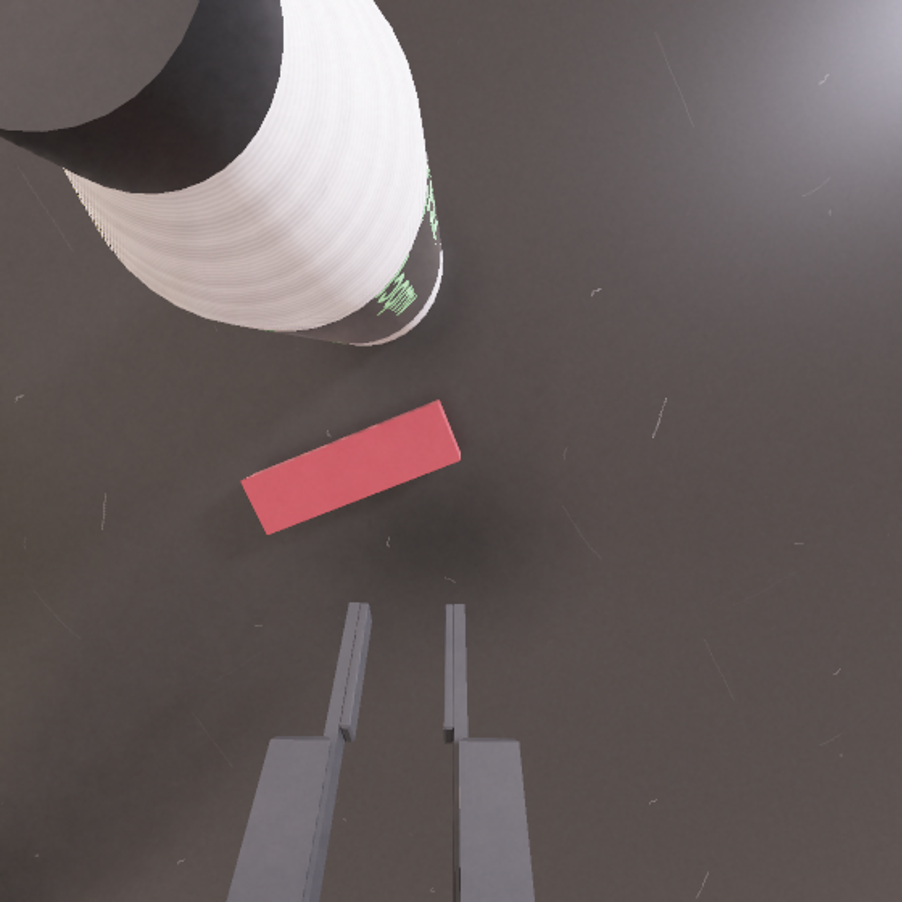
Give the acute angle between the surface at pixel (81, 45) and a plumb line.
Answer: 90°
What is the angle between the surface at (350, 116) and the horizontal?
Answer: 61°
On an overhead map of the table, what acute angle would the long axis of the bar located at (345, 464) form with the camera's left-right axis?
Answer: 22°
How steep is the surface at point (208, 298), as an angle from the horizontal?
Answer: 60°
